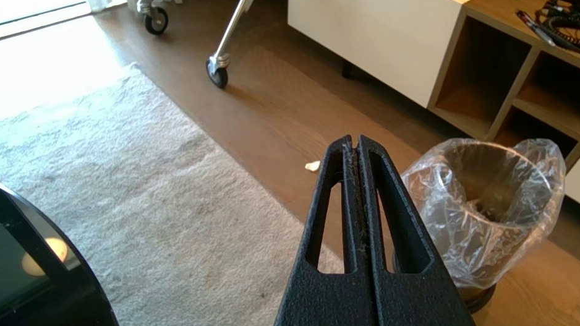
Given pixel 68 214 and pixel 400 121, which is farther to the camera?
pixel 400 121

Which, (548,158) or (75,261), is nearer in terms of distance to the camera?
(75,261)

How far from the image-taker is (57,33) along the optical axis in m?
1.54

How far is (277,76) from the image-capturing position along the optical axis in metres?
1.39

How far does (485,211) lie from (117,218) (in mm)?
817

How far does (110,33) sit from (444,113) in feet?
4.01

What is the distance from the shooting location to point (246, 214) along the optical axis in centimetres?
99.0

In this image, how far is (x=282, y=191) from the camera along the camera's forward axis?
1.05m

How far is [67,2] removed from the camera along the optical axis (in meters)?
1.70

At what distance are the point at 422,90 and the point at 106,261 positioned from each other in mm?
888

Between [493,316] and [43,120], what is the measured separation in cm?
127.9

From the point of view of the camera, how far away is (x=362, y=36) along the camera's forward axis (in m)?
1.18

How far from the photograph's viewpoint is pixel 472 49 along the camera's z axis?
1017 millimetres

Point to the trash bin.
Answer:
(490,208)

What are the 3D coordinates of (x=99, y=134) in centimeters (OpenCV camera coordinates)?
(-52.9, -7.8, 117.7)

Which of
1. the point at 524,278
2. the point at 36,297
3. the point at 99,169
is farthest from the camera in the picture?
the point at 99,169

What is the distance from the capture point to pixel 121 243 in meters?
0.93

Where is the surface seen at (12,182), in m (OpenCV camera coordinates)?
(-0.687, 0.049, 1.056)
